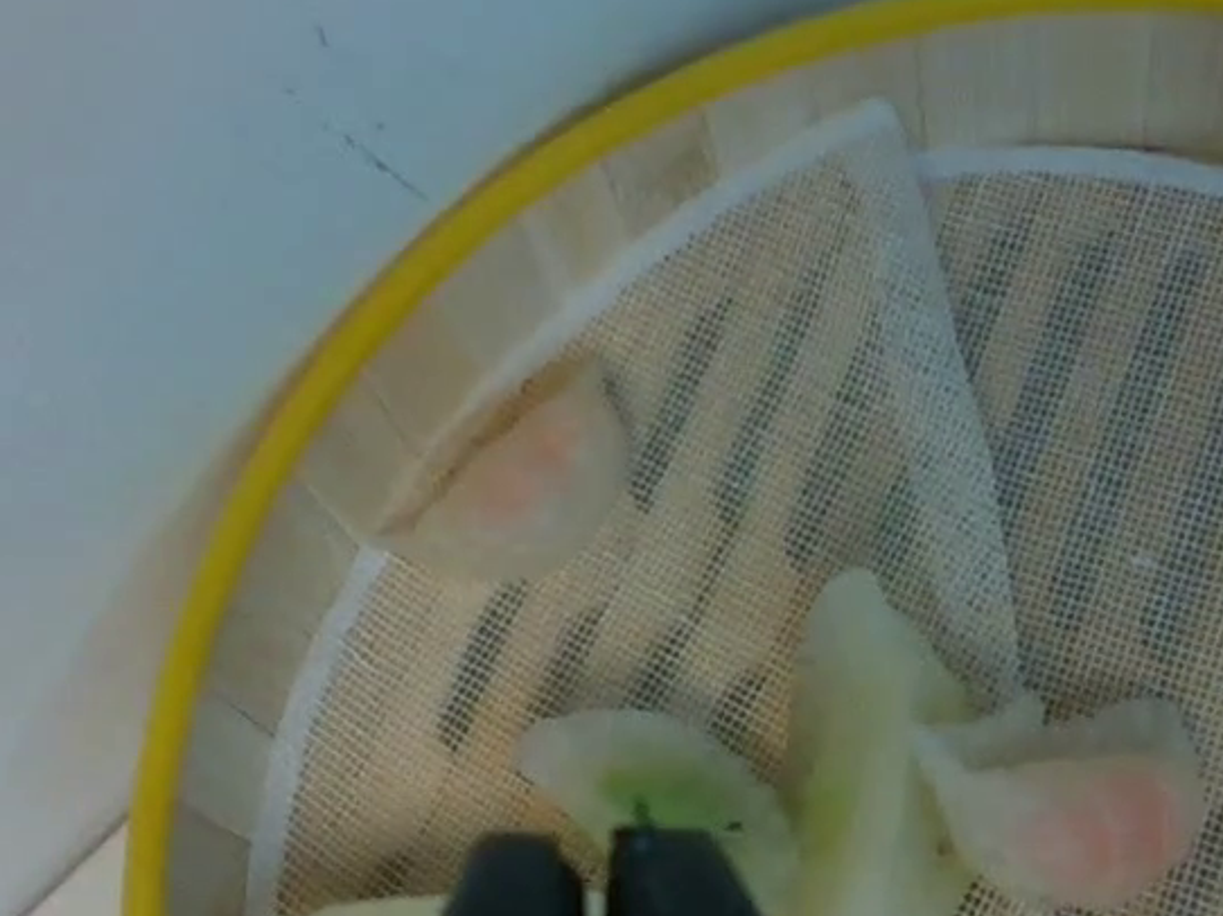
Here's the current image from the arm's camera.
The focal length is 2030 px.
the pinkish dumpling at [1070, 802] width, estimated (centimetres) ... 2.6
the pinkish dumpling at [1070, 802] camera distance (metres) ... 0.291
